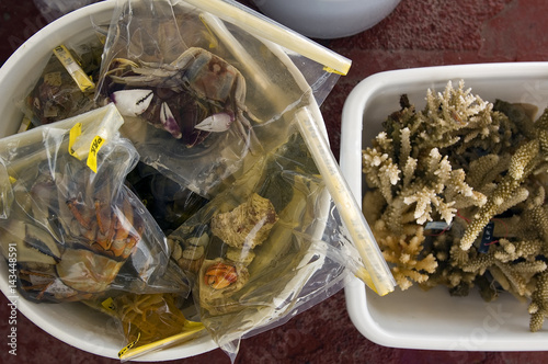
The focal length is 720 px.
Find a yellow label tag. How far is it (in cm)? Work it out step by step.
Position in the image: (73, 69)
Opposite edges: (57, 47), (91, 90)
Size in the image = sqrt((91 - 57)**2 + (90 - 47)**2) = 55 px
Real size ~ 5.2 cm
Distance = focal length * real size / size in the image = 720 * 5.2 / 55 = 68.1 cm
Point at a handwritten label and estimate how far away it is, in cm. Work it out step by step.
Position in the image: (94, 152)
Opposite edges: (91, 169), (98, 135)
Size in the image = sqrt((98 - 91)**2 + (169 - 135)**2) = 35 px
Real size ~ 3.0 cm
Distance = focal length * real size / size in the image = 720 * 3.0 / 35 = 61.7 cm
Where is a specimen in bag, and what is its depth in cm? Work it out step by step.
Position in the image: (183, 94)
Opposite edges: (107, 81), (255, 118)
Size in the image = sqrt((255 - 107)**2 + (118 - 81)**2) = 153 px
Real size ~ 14.2 cm
Distance = focal length * real size / size in the image = 720 * 14.2 / 153 = 66.8 cm
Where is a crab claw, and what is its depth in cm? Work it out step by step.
Position in the image: (132, 101)
Opposite edges: (114, 103), (151, 99)
Size in the image = sqrt((151 - 114)**2 + (103 - 99)**2) = 37 px
Real size ~ 3.4 cm
Distance = focal length * real size / size in the image = 720 * 3.4 / 37 = 66.2 cm
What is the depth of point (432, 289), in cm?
89.3
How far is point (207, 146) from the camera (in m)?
0.692
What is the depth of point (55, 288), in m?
0.654
